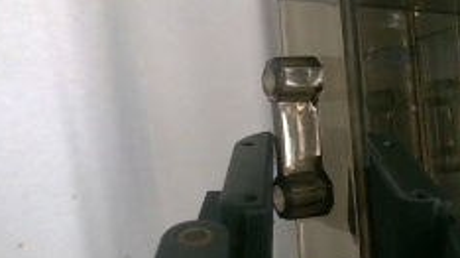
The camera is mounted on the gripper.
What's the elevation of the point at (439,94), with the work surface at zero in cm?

3.9

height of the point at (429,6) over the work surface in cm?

4.3

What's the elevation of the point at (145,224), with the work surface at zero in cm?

0.0

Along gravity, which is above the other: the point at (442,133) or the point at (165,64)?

point at (442,133)

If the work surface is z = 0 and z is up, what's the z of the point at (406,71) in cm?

3.4

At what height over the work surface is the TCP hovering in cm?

7.0

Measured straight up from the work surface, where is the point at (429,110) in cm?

3.7

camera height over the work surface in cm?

16.8

